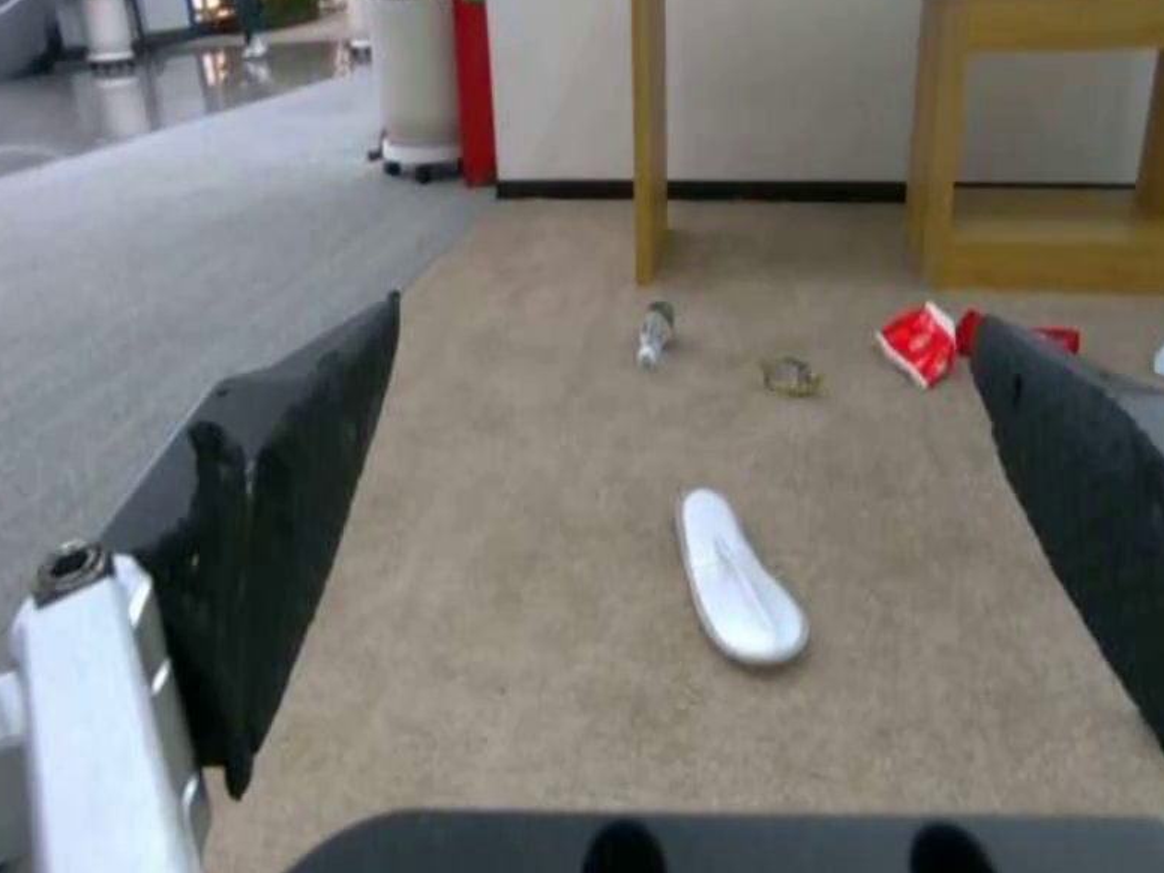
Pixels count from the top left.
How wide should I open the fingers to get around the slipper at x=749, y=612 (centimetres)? 8.7 centimeters
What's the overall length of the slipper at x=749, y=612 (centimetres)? 21.1 centimeters
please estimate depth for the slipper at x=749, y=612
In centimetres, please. 77.4 centimeters
